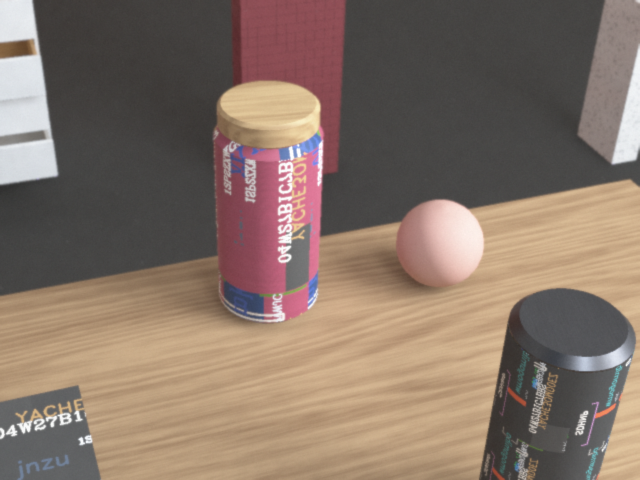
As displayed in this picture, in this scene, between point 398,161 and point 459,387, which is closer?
point 459,387

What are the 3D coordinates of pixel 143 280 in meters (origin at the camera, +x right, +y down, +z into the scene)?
(-0.116, 0.027, 0.645)

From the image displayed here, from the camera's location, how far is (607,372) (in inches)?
15.61

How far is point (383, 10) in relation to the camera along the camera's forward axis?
3.345 m

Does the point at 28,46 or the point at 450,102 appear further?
the point at 450,102

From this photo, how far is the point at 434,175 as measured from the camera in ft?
8.099

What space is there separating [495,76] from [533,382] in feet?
8.653

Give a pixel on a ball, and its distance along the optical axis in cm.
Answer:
[439,243], 61.2 cm

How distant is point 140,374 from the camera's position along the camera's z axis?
0.572 m

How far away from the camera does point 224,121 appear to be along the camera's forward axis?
54.1cm

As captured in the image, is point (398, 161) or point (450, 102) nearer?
point (398, 161)

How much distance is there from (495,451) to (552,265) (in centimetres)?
25.3

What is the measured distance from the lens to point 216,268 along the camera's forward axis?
658 mm

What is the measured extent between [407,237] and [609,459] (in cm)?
18.2

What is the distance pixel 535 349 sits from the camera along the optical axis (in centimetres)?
40.1

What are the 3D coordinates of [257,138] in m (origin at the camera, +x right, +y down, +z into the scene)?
(-0.034, -0.055, 0.534)

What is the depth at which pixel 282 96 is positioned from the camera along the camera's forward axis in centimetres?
55.9

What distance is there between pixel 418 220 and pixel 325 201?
5.695ft
